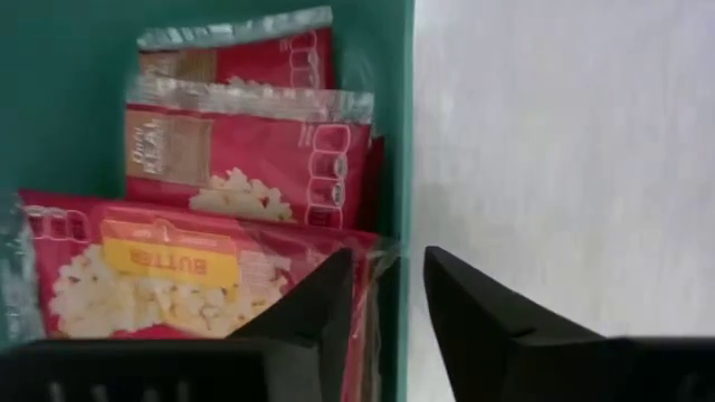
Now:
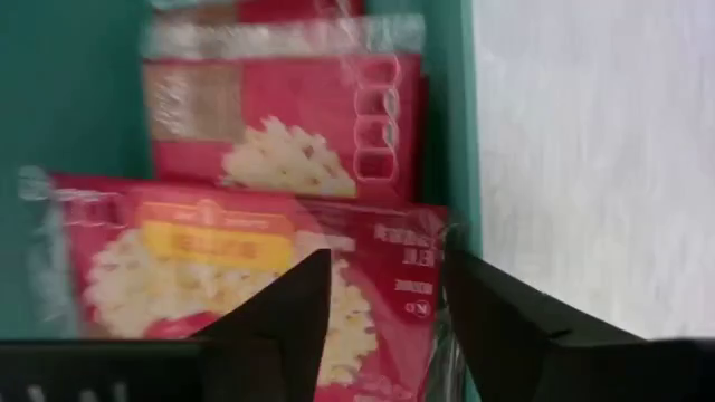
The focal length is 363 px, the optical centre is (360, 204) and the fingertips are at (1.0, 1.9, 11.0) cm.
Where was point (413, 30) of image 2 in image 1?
[365, 106]
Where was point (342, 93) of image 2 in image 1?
[299, 153]
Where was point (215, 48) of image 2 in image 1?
[192, 102]
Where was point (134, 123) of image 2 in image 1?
[111, 159]
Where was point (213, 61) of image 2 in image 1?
[189, 113]
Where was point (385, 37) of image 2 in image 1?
[341, 109]
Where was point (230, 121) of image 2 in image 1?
[198, 166]
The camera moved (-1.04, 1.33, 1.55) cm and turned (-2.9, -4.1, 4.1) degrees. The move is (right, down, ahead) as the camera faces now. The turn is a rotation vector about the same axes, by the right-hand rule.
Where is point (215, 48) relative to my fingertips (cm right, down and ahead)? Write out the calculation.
Same point in image 1: (192, 102)
Lens distortion: small
With the camera's turn undone = (192, 102) rotated by (2.9, 4.1, -4.1) degrees = (213, 97)
Shift in y = 97 - 48 = 49 px
Pixels from centre = 97 - 204 = -107 px
Depth = (focal length · move down - pixels from centre · move ahead) / shift = (363 · 1.33 - (-107) · 1.55) / 49 = (482.79 - (-165.85)) / 49 = 648.64 / 49 = 13.2 cm
Right of the camera = (x - centre x) · depth / focal length = (215 - 360) · 13.2 / 363 = -5.3 cm
Down from the camera = (y - centre y) · depth / focal length = (48 - 204) · 13.2 / 363 = -5.7 cm
Offset = (right, down, depth) - fingertips = (-5.3, -5.7, 13.2) - (1.0, 1.9, 11.0) = (-6.3, -7.6, 2.2) cm
Between the fingers? no
